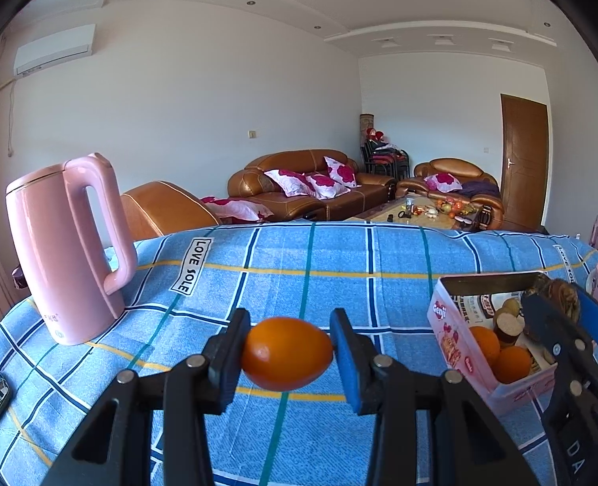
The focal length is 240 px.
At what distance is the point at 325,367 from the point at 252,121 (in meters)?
2.825

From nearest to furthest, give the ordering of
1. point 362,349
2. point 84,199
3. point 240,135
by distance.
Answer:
point 362,349 < point 84,199 < point 240,135

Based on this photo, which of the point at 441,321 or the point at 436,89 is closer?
the point at 441,321

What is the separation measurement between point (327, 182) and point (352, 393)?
101.10 inches

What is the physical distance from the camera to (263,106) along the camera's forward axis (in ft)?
8.263

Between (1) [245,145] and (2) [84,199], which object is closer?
(2) [84,199]

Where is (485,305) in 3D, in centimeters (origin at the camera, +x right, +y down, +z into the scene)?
(23.4, 7.4, 22.9)

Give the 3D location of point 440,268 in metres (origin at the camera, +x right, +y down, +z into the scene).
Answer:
(0.186, 0.031, 0.277)

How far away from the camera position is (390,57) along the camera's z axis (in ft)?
10.608

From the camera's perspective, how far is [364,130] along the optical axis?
394.4 cm

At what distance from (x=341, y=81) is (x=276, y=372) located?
443.3cm

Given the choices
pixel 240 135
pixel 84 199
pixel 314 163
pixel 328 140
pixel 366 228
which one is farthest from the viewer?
pixel 328 140

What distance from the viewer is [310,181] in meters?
2.479

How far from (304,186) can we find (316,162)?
0.869 meters

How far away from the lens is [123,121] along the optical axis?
58.33 inches

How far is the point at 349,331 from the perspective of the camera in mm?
99

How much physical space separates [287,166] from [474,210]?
2.002m

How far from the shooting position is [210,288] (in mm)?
287

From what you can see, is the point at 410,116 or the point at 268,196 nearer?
the point at 268,196

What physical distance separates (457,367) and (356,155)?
14.216 feet

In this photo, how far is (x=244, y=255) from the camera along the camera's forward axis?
1.046ft

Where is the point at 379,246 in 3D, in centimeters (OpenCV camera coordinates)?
(10.5, 0.4, 30.6)

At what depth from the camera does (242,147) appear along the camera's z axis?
97.14 inches
